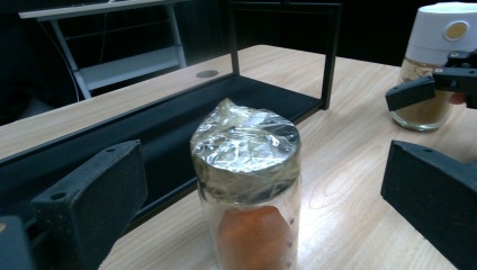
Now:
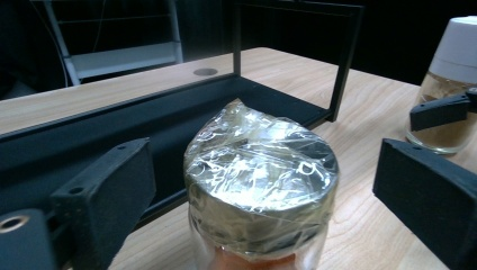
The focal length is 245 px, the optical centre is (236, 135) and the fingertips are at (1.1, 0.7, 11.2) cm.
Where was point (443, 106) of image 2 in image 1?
[413, 87]
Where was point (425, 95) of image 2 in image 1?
[404, 78]
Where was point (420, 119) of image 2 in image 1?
[394, 101]
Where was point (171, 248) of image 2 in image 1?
[188, 225]
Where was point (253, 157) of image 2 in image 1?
[238, 138]
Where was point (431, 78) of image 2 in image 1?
[407, 62]
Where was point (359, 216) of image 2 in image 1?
[346, 189]
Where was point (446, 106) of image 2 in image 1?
[415, 87]
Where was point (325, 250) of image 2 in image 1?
[316, 216]
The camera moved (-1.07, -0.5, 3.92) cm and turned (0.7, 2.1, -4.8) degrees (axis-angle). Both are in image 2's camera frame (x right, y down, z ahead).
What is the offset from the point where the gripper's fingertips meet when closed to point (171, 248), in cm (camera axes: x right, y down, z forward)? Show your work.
Same point in image 1: (188, 225)
Lens distortion: small
Corrected for the turn = (188, 225) rotated by (-0.7, -2.1, 4.8) degrees = (171, 224)
Disparity in y = 224 - 248 = -24 px
Pixels from centre = 224 - 135 = 89 px
Depth = (focal length × move down - pixels from centre × move ahead) / disparity = (245 × (-0.5) - 89 × 3.92) / (-24) = (-122.5 - 348.88) / (-24) = -471.38 / (-24) = 19.6 cm
Right of the camera = (x - centre x) × depth / focal length = (171 - 236) × 19.6 / 245 = -5.2 cm
Down from the camera = (y - centre y) × depth / focal length = (248 - 135) × 19.6 / 245 = 9.0 cm
Offset = (right, down, depth) - fingertips = (-5.2, 9.0, 19.6) - (1.1, 0.7, 11.2) = (-6.3, 8.3, 8.4) cm
Between the fingers? no
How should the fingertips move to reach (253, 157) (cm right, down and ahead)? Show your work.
Same point in image 1: (238, 138)
Lens distortion: small
Corrected for the turn = (238, 138) rotated by (-0.7, -2.1, 4.8) degrees = (229, 141)
Disparity in x = 229 - 253 = -24 px
Pixels from centre = 229 - 236 = -7 px
Depth = (focal length × move right - pixels from centre × move ahead) / disparity = (245 × (-1.07) - (-7) × 3.92) / (-24) = (-262.15 - (-27.44)) / (-24) = -234.71 / (-24) = 9.8 cm
Right of the camera = (x - centre x) × depth / focal length = (253 - 236) × 9.8 / 245 = 0.7 cm
Down from the camera = (y - centre y) × depth / focal length = (157 - 135) × 9.8 / 245 = 0.9 cm
Offset = (right, down, depth) - fingertips = (0.7, 0.9, 9.8) - (1.1, 0.7, 11.2) = (-0.4, 0.2, -1.4) cm
Between the fingers? yes
